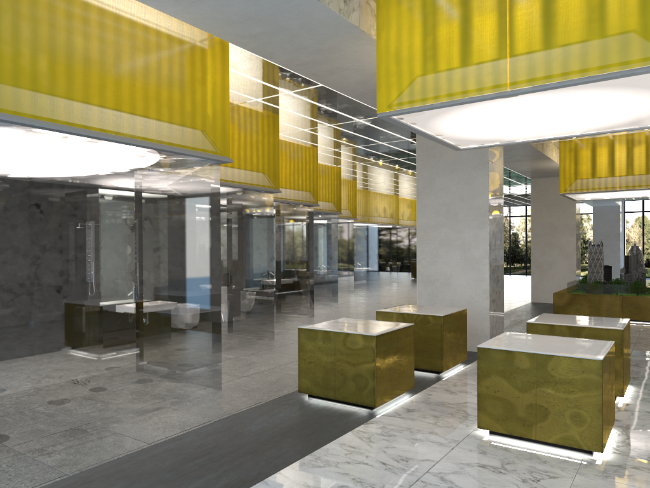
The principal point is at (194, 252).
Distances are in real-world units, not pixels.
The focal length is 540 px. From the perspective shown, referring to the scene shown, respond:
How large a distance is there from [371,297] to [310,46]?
20.0m

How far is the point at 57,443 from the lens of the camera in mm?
6724

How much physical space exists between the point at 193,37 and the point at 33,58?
3018 mm

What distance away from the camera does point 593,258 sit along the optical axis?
64.0 feet

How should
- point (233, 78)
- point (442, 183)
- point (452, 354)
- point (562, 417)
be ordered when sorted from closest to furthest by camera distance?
1. point (562, 417)
2. point (452, 354)
3. point (233, 78)
4. point (442, 183)

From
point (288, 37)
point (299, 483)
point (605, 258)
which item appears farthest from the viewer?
point (605, 258)

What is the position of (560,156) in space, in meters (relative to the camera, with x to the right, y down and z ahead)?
(12.15, -3.16, 17.93)

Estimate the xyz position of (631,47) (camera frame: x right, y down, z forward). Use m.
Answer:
(4.37, -2.03, 5.39)

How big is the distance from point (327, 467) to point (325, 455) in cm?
35

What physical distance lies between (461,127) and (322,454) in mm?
5059

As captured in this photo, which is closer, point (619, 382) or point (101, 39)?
point (101, 39)

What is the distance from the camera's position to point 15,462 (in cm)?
611

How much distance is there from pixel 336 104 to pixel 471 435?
8641 millimetres

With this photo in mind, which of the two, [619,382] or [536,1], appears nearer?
[536,1]

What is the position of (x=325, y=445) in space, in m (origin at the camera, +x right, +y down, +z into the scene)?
(1.61, 2.35, 6.60)

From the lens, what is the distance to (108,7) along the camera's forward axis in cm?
723

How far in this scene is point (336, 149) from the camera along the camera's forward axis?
19.5m

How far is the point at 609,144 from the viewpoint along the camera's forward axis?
17.1 m

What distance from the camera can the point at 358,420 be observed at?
754 centimetres

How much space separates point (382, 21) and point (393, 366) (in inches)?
195

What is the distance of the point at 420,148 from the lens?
13257 mm

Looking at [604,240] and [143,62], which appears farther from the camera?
[604,240]

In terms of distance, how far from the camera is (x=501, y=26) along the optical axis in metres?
6.16
